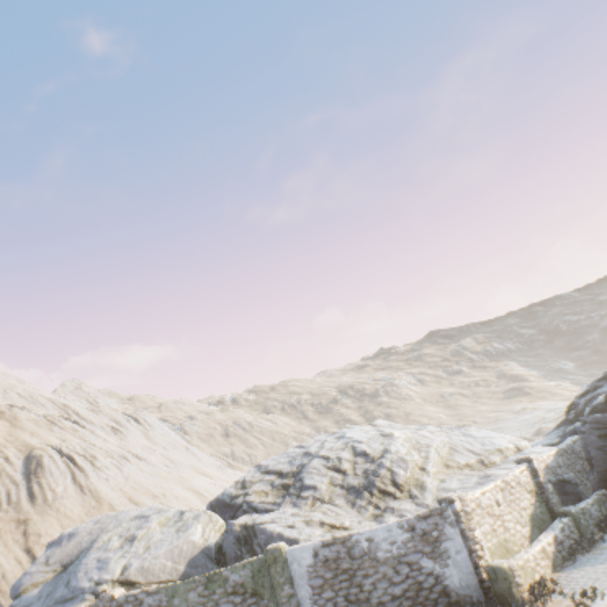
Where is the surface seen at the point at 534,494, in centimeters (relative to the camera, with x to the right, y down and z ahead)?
(856, 735, 2050)

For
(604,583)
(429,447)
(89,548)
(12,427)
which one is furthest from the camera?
(12,427)

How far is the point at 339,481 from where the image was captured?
2545cm

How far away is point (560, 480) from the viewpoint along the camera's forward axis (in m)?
22.1

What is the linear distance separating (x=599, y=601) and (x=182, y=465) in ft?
222

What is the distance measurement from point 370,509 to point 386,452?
4.50m

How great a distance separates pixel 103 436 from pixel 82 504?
21779 mm

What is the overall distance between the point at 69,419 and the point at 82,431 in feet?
16.0

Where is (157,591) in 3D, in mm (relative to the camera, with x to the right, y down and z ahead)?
(-5108, 10049, 17463)

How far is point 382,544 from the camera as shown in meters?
16.8

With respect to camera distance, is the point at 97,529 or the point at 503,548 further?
the point at 97,529

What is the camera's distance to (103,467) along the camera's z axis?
5095 cm

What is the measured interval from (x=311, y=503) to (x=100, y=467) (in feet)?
113

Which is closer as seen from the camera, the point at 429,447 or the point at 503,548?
the point at 503,548

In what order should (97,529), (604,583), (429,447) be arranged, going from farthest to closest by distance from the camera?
(429,447) → (97,529) → (604,583)

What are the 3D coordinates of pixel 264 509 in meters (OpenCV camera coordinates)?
(-1.97, 9.78, 24.20)

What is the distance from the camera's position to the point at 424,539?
16.6 meters

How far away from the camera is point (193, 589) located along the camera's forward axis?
17.3m

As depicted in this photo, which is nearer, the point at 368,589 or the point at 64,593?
the point at 368,589

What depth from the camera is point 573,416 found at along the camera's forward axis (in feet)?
109

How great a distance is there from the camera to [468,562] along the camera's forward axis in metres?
16.3

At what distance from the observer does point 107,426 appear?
249ft

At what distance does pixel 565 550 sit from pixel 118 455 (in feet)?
163
